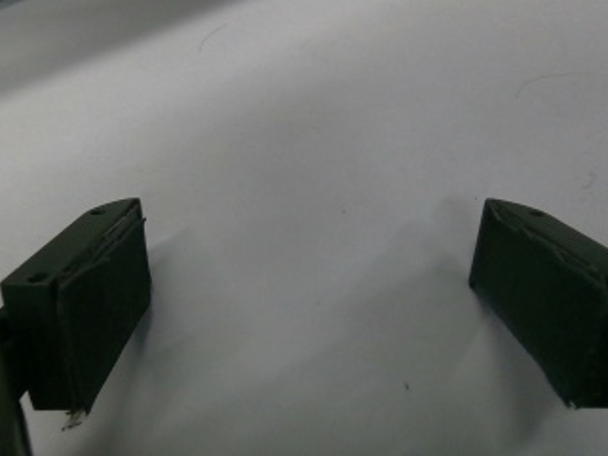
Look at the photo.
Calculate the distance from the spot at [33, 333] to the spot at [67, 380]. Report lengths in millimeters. 9
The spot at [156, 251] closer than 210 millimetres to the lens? Yes.
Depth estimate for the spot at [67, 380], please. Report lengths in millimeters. 62
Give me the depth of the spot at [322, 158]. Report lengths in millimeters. 123
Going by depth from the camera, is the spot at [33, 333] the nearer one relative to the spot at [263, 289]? Yes.
